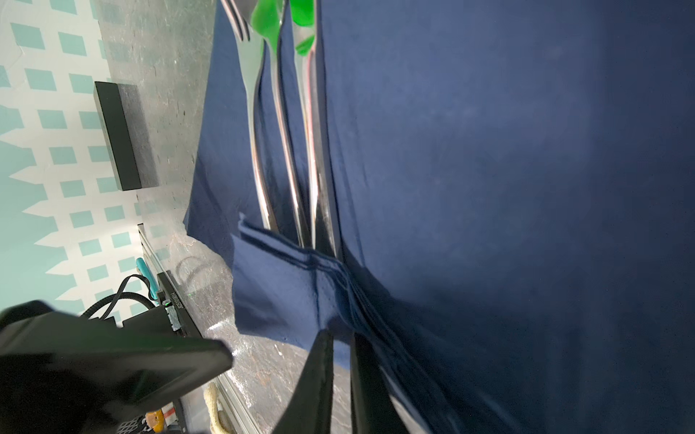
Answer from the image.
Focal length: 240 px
- From pixel (76, 260), how far is pixel (343, 210)?
A. 27.6 inches
B. 15.4 inches
- A
- distance from camera to pixel (408, 233)?
A. 2.6 inches
B. 5.3 inches
C. 3.7 inches
D. 7.6 inches
- A
- Who is nearer to the camera, pixel (81, 288) or pixel (343, 210)?
A. pixel (81, 288)
B. pixel (343, 210)
- B
- hey which is further back, pixel (79, 417) or pixel (76, 260)
A. pixel (79, 417)
B. pixel (76, 260)
- B
